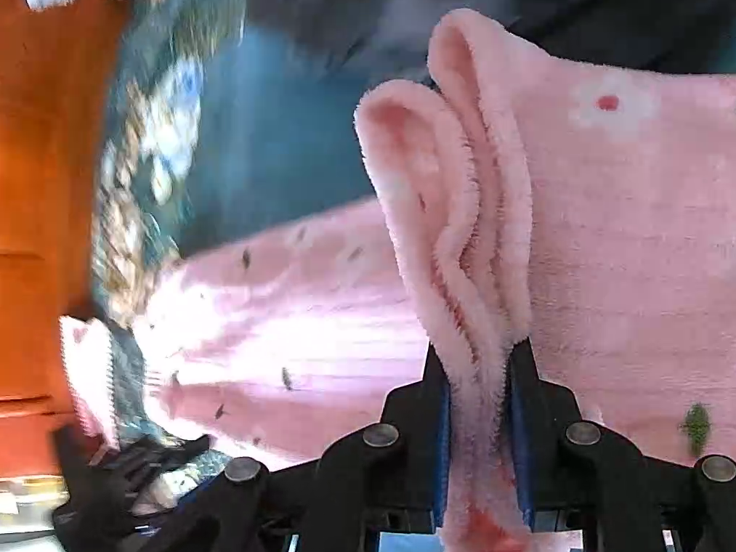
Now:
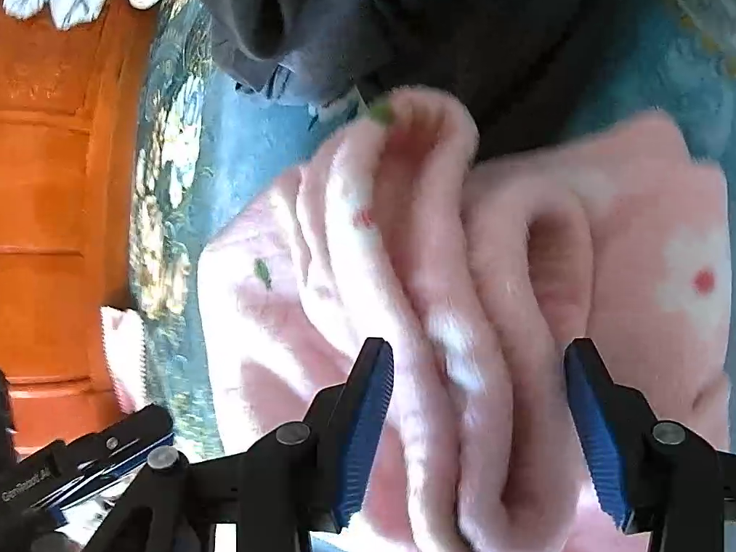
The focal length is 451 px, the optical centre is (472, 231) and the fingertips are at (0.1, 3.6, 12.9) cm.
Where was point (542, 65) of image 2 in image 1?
[657, 61]
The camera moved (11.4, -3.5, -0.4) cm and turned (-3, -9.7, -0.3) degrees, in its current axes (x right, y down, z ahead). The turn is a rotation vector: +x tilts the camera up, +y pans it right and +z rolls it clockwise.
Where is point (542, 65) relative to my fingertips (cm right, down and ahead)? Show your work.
Match in image 1: (657, 61)
Lens distortion: too large to triangulate
Depth by eye ~ 19.6 cm
Right of the camera ~ 3.2 cm
Down from the camera ~ -7.7 cm
Offset = (right, down, depth) - fingertips = (3.2, -7.7, 19.6) - (0.1, 3.6, 12.9) = (3.1, -11.3, 6.7) cm
Between the fingers? no
